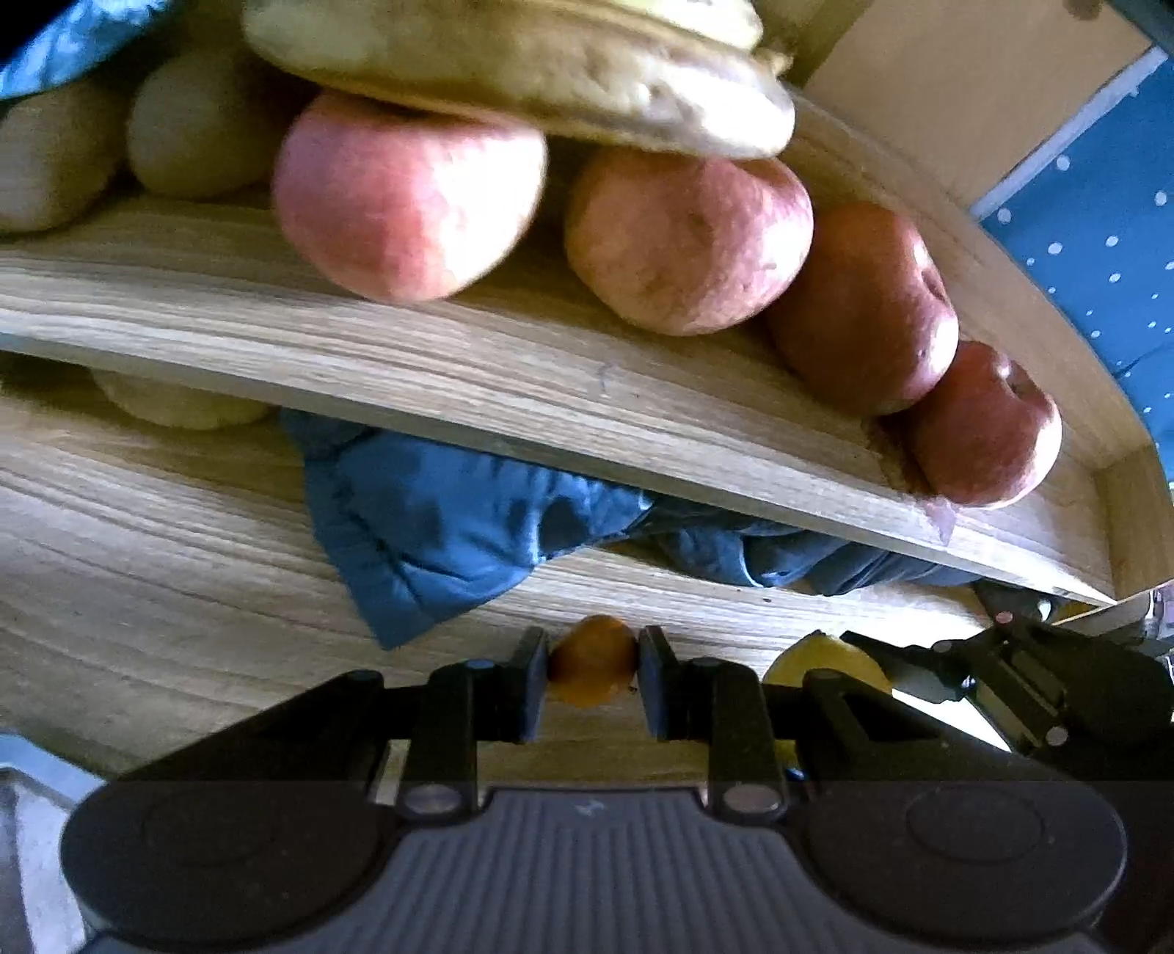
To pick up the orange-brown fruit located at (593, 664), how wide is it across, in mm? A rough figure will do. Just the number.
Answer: 28
